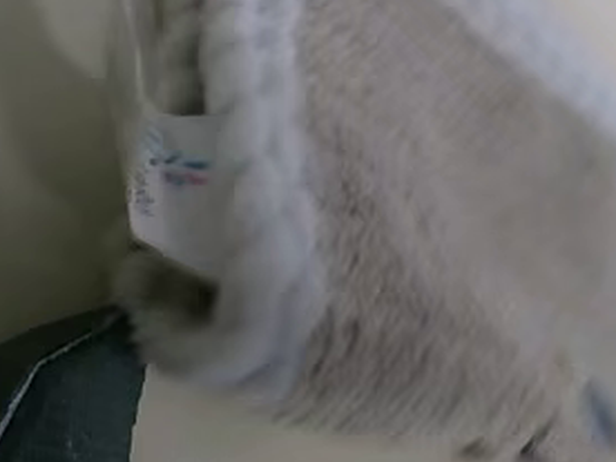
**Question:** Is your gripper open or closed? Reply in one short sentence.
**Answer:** I can't tell from this view whether my gripper is open or closed.

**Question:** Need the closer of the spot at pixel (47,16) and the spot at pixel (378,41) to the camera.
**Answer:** spot at pixel (47,16)

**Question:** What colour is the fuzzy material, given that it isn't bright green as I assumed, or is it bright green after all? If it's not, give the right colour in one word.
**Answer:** Greyish-brown

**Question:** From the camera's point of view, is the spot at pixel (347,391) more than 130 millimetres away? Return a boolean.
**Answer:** False

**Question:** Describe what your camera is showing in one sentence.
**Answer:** A blurry close-up shows a soft, fuzzy greyish-brown item with a pale, thick edge and a label attached, on a light surface beside something dark.

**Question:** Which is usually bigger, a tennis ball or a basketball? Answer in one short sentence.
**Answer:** A basketball is bigger than a tennis ball.

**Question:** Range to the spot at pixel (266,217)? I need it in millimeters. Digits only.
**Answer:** 90

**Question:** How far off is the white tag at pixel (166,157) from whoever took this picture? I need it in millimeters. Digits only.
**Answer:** 92

